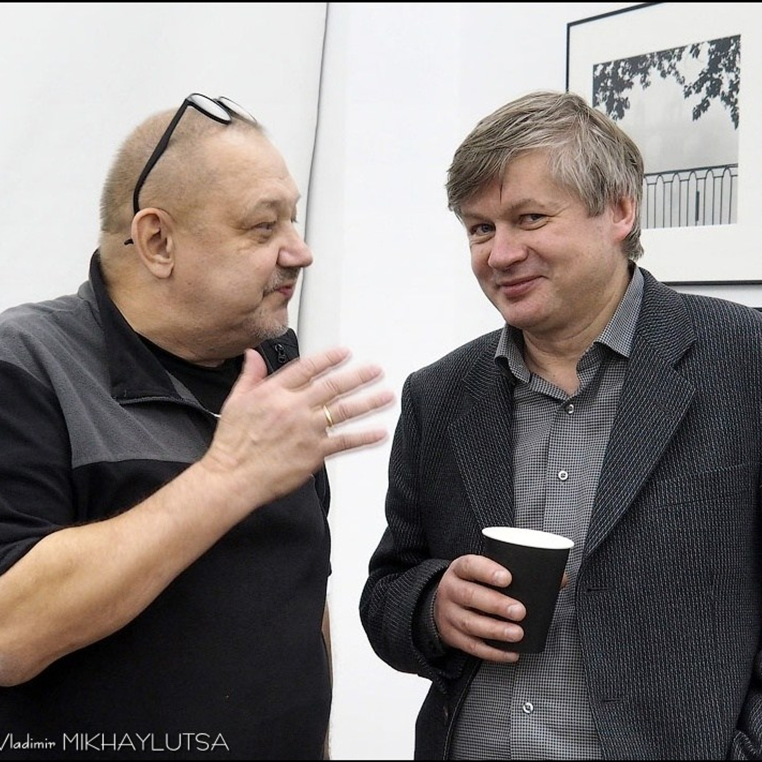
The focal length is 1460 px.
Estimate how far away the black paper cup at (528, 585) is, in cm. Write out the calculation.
Endpoints: (527, 529), (527, 655)
True span ≈ 11.6 cm
Apparent span = 655 − 529 = 126 px
Depth = focal length × true span ÷ apparent span = 1460 × 11.6 ÷ 126 = 134.4 cm
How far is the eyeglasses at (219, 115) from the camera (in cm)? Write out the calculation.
Endpoints: (131, 211), (254, 118)
True span ≈ 15.4 cm
Apparent span = √((254 − 131)² + (211 − 118)²) = 154 px
Depth = focal length × true span ÷ apparent span = 1460 × 15.4 ÷ 154 = 146.0 cm
